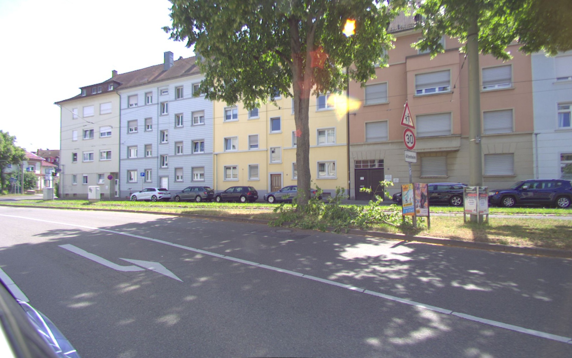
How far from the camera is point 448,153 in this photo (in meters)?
22.7

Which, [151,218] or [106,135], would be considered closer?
[151,218]

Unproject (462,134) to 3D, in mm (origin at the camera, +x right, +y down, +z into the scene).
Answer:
(13677, -3196, 22422)

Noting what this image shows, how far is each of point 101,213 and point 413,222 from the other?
1482cm

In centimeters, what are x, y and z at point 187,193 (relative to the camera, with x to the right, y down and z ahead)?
(-879, 144, 2784)

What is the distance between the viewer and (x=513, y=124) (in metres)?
21.3

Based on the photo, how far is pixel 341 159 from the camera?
26153 millimetres

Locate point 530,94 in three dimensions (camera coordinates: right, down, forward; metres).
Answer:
(17.47, -5.66, 20.85)

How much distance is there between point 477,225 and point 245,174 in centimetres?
2395

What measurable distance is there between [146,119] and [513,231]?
1468 inches

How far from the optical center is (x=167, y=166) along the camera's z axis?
34.6 m

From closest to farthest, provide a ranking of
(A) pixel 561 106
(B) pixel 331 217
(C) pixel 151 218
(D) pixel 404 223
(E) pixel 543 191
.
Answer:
(D) pixel 404 223 < (B) pixel 331 217 < (C) pixel 151 218 < (E) pixel 543 191 < (A) pixel 561 106

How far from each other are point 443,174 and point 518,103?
22.3 ft

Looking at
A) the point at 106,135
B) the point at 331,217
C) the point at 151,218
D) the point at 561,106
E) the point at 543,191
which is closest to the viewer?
the point at 331,217

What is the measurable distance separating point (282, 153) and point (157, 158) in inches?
637

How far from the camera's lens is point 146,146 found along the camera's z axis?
3619cm

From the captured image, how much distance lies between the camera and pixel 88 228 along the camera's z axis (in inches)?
390

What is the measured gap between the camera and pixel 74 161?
41849 millimetres

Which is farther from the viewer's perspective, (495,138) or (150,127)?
(150,127)

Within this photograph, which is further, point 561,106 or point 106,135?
point 106,135

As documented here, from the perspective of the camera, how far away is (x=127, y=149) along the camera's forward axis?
37.4 meters

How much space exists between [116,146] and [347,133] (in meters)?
29.6

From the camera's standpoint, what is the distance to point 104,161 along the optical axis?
128ft
